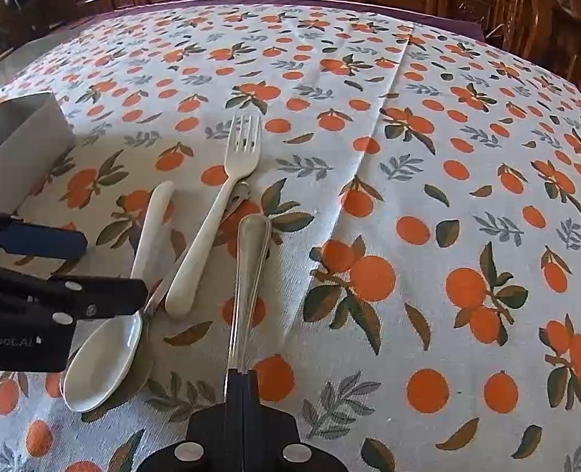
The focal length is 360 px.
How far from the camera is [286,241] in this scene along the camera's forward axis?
200 millimetres

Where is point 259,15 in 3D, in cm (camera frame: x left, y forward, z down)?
(3.7, 51.0, -36.9)

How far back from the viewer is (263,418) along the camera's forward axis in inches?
3.50

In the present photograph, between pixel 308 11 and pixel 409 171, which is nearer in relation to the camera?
pixel 409 171

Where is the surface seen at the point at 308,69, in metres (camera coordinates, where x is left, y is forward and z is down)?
(-0.024, 0.349, -0.178)

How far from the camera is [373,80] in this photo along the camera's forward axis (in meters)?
0.332

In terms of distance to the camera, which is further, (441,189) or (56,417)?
(441,189)

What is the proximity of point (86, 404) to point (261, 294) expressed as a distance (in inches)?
4.04

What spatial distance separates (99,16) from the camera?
1.273m

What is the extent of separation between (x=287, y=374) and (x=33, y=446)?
0.451 ft

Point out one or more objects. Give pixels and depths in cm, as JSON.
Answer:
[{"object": "metal fork", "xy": [250, 274], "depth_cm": 18.2}]

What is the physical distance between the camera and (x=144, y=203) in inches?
8.87

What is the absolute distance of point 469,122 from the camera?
0.949 feet

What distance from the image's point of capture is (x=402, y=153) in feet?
0.827

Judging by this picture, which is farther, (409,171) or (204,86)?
(204,86)

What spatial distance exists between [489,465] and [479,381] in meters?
0.042

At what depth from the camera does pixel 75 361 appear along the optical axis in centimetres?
13.9
